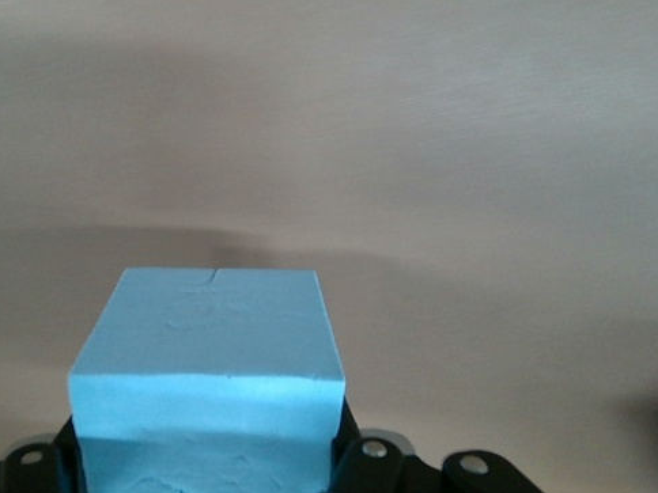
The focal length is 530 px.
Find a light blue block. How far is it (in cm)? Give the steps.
Location: (207, 378)
Edge pixels: (71, 399), (341, 399)
Size in the image = 341 − 71 = 270 px
True size ≈ 5.9 cm
Depth = focal length × true size / size in the image = 530 × 5.9 / 270 = 11.6 cm
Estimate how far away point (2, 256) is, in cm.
21.8
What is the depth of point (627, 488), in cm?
24.3
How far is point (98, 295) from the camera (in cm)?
22.2
